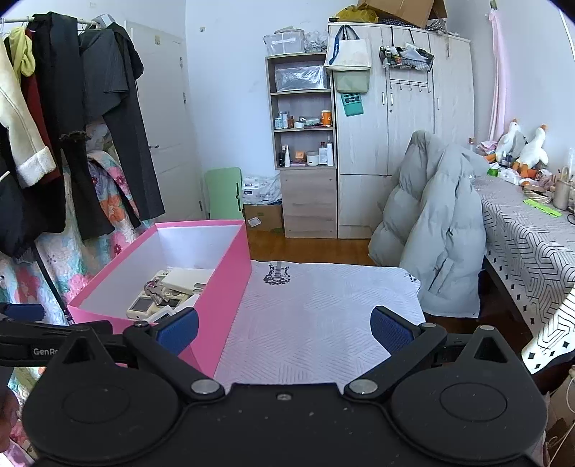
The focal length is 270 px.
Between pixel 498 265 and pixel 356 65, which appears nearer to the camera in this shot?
pixel 498 265

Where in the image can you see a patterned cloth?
(532,237)

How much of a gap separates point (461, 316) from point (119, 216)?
154.2 centimetres

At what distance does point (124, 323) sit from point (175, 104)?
2.305m

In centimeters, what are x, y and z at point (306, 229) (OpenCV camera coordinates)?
(18.7, -16.3, 225.1)

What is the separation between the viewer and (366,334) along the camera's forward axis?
36.2 cm

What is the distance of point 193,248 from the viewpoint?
53.3 centimetres

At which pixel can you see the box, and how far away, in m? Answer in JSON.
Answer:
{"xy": [230, 273], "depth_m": 0.398}

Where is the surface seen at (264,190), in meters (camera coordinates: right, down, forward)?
(-0.173, -0.507, 2.298)

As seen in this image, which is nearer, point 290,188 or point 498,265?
point 498,265

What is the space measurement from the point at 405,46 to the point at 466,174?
50.27 inches

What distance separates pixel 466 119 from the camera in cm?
154.0

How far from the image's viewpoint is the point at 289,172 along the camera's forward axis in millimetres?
2047

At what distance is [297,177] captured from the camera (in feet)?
6.727

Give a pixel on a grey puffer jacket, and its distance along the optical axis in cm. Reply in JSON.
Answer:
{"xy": [438, 230], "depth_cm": 72.7}

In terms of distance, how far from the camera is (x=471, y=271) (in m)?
0.767

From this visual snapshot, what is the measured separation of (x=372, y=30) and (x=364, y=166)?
1081mm

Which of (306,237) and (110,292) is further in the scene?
(306,237)

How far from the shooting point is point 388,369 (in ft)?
0.204

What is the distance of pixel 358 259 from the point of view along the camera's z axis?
1929 mm
